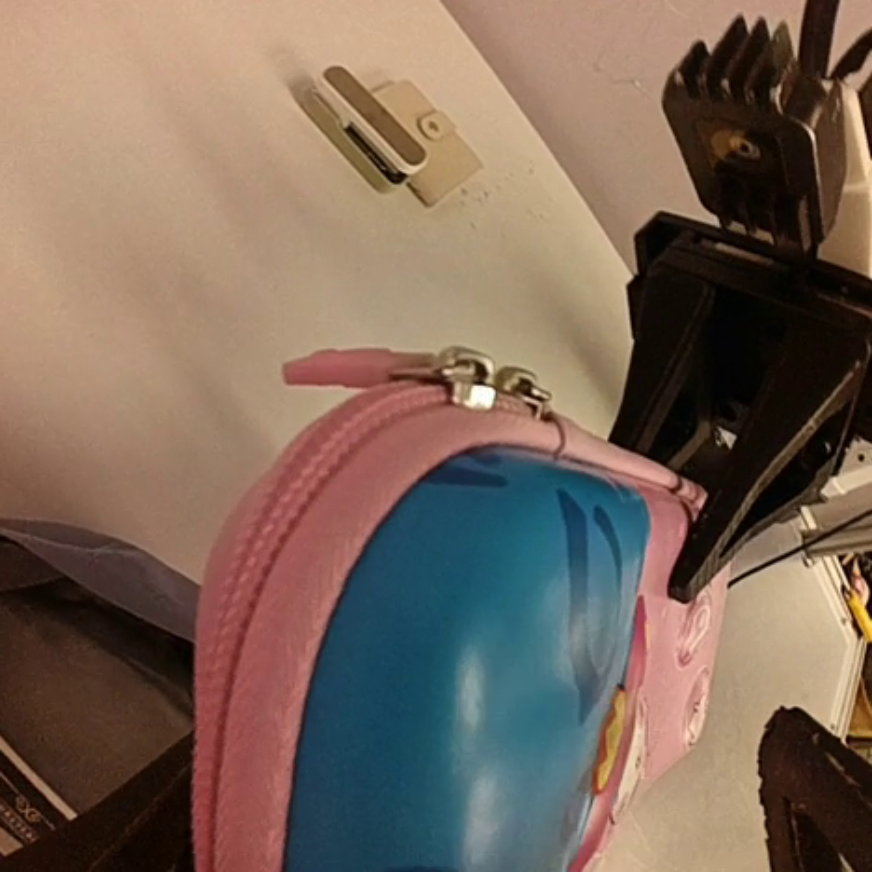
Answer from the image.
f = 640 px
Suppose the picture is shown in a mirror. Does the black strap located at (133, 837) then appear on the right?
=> yes
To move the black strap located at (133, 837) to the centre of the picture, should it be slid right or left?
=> right
